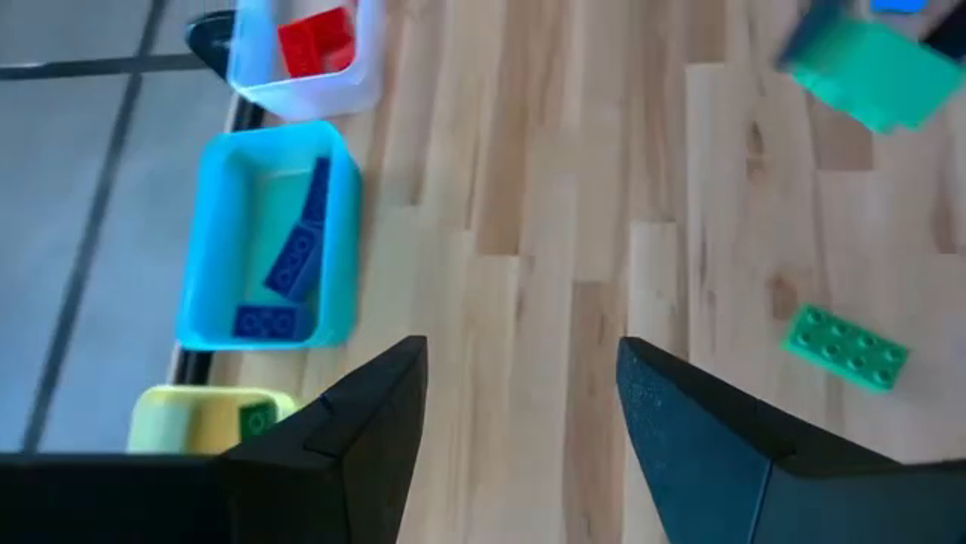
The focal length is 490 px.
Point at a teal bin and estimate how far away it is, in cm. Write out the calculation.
Position in the image: (257, 160)
Opposite edges: (264, 348), (276, 127)
Apparent size = sqrt((276 - 264)^2 + (348 - 127)^2) = 221 px
Actual size: about 19.0 cm
Depth = focal length * actual size / apparent size = 490 * 19.0 / 221 = 42.1 cm
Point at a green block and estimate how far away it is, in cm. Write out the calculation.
Position in the image: (833, 342)
Opposite edges: (834, 373), (856, 325)
Apparent size = sqrt((856 - 834)^2 + (373 - 325)^2) = 53 px
Actual size: about 3.5 cm
Depth = focal length * actual size / apparent size = 490 * 3.5 / 53 = 32.4 cm
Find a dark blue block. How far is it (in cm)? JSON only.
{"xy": [313, 212], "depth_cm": 42.8}
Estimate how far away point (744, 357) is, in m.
0.348
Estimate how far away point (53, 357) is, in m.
1.535
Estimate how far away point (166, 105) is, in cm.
173.1
